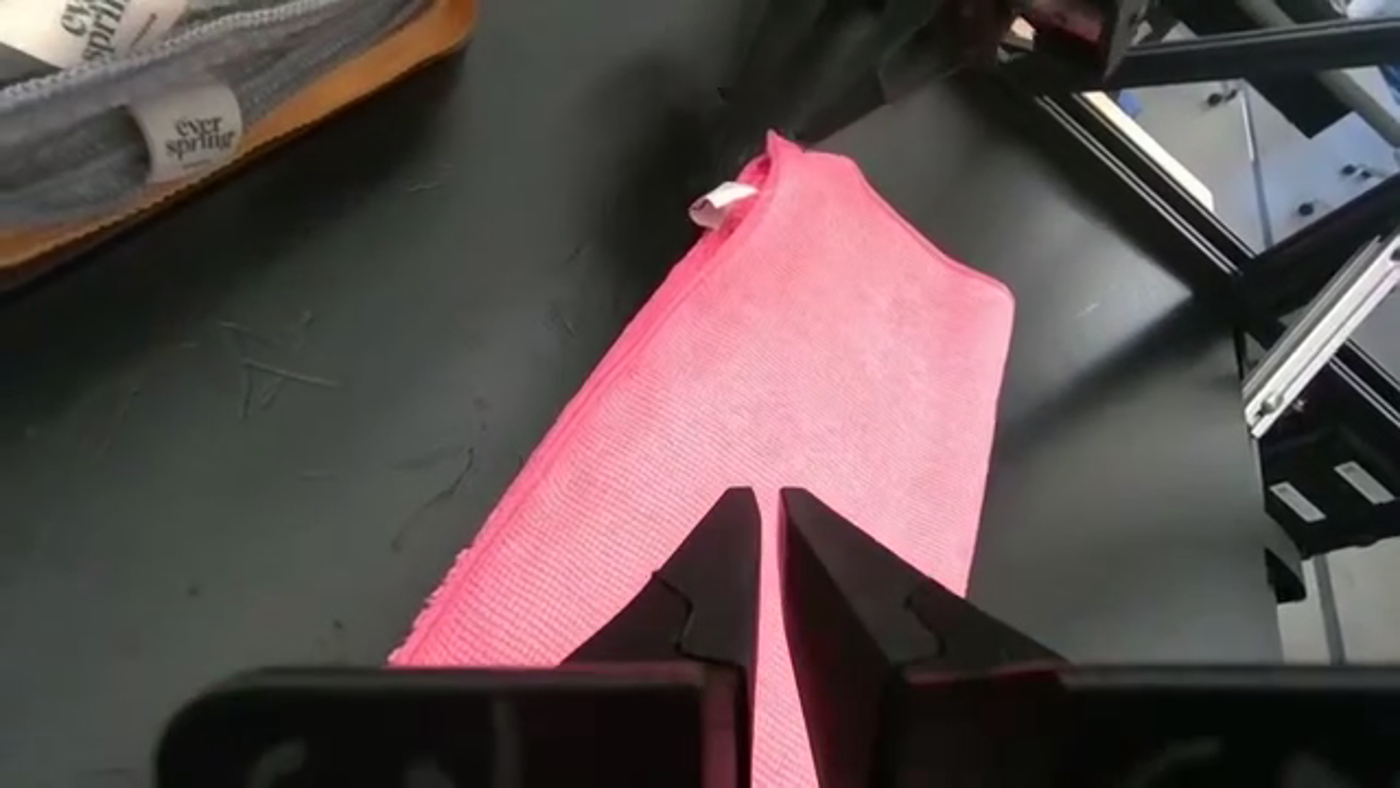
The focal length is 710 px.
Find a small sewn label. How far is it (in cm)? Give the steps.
Position in the image: (191, 119)
Edge pixels: (146, 143), (239, 118)
Size in the image = sqrt((239 - 146)^2 + (143 - 118)^2) = 96 px
Physical size: about 2.4 cm
Distance from the camera = focal length * physical size / size in the image = 710 * 2.4 / 96 = 17.8 cm
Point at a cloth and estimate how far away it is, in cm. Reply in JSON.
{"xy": [799, 371], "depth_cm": 25.1}
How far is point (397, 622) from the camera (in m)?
0.17
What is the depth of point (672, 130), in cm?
29.8
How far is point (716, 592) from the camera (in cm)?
7.1
